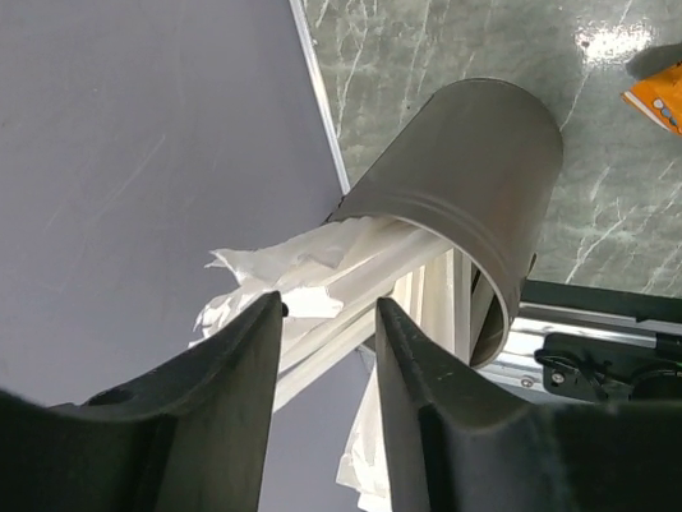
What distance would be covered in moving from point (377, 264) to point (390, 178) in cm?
5.4

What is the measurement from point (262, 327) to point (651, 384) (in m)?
0.367

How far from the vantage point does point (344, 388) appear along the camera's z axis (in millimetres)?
550

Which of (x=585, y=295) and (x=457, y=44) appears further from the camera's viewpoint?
(x=585, y=295)

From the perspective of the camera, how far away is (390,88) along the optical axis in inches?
13.82

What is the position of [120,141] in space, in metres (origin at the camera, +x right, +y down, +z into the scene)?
(-0.122, -0.064, 0.277)

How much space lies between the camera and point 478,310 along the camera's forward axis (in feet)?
0.814

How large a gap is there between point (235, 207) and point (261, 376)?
0.260 metres

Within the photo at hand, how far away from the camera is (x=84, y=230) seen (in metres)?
0.266

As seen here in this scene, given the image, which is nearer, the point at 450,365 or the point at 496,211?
the point at 450,365

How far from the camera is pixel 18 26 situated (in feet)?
0.737

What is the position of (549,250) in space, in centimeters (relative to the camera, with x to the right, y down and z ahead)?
(15.7, -0.4, 37.4)

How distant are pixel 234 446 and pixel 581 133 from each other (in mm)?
299

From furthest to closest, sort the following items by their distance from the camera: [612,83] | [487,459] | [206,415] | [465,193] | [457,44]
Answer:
[457,44], [612,83], [465,193], [206,415], [487,459]

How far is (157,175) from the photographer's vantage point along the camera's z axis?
0.302 m

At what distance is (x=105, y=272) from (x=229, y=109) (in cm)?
13.9

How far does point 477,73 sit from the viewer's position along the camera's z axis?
31.6 cm

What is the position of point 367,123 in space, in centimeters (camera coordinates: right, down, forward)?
(2.0, -10.1, 37.9)

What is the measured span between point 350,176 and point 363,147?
0.036m

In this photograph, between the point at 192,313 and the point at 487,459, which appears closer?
the point at 487,459

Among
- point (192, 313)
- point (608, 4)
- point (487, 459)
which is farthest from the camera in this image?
point (192, 313)

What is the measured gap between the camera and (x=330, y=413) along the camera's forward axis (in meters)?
0.527

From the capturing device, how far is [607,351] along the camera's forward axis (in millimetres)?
396
